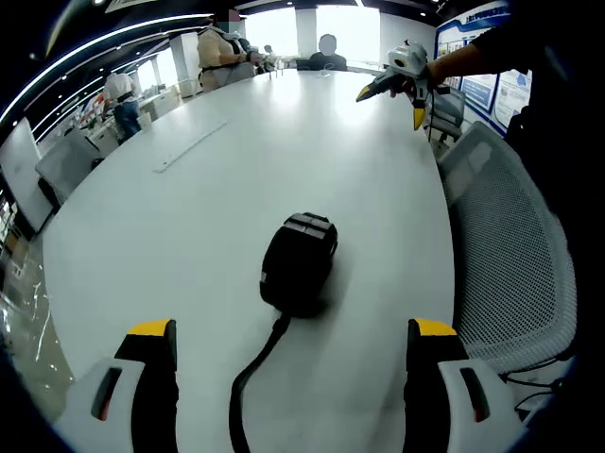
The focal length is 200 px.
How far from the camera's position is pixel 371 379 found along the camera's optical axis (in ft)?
0.477

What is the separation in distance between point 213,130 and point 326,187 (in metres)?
0.417

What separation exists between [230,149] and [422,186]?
0.412 m

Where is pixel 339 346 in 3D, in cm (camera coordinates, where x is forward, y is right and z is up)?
(17.0, 4.0, -11.2)

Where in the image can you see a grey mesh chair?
(515, 256)

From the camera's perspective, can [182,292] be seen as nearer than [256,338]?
No

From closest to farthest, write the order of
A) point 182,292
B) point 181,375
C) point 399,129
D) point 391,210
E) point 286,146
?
point 181,375 < point 182,292 < point 391,210 < point 286,146 < point 399,129

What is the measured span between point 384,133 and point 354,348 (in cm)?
51.0

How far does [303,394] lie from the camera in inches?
5.52

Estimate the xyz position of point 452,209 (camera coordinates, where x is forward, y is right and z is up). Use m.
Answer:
(0.314, 0.308, 0.045)

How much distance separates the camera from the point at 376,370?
151mm

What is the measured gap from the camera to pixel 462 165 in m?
0.308

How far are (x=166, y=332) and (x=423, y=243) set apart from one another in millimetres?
295

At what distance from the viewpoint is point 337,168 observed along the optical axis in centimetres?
34.7

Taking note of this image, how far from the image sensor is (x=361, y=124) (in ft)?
1.620

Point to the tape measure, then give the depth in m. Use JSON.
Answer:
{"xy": [300, 263], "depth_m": 0.139}

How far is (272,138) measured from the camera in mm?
434

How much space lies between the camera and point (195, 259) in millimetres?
236

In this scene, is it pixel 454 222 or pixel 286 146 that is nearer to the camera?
pixel 454 222
